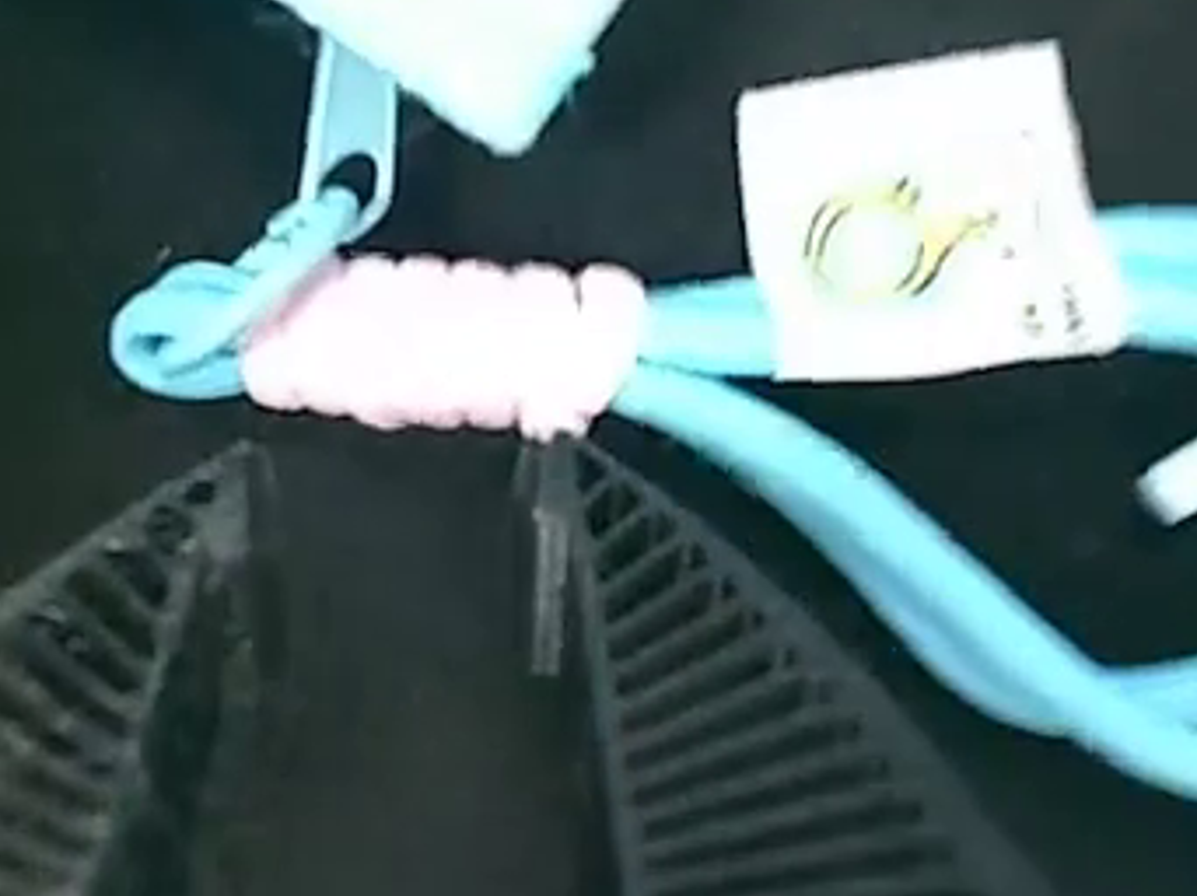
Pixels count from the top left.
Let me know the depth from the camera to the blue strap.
14.4 centimeters
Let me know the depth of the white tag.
14.7 centimeters
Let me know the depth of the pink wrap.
14.3 centimeters
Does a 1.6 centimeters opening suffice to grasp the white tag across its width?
nope
